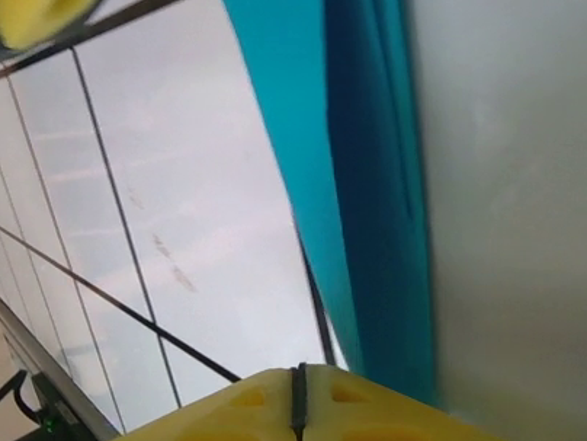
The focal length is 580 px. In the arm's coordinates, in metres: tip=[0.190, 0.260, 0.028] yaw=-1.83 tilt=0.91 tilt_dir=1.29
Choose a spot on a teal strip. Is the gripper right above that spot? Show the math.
Teal strip: pixel (359, 122)
Where the gripper would land: (347, 369)
Offset right in the picture ≈ -0.002 m
Offset up in the picture ≈ 0.044 m
Picture right, in the arm's axes = (cos(yaw), sin(yaw)) = (cos(-1.83), sin(-1.83)) = (-0.256, -0.967)
Picture up, in the arm's axes = (-sin(yaw), cos(yaw)) = (0.967, -0.256)
Move = offset right × picture right + offset up × picture up = -0.002 × (-0.256, -0.967) + 0.044 × (0.967, -0.256) = (0.043, -0.009) m
New position = tip + move = (0.190, 0.260) + (0.043, -0.009) = (0.233, 0.251) m
Distance to move = √(0.043² + (-0.009)²) = 0.044 m
Lined up (within 0.02 m)? 0.044 ≥ 0.02, so no
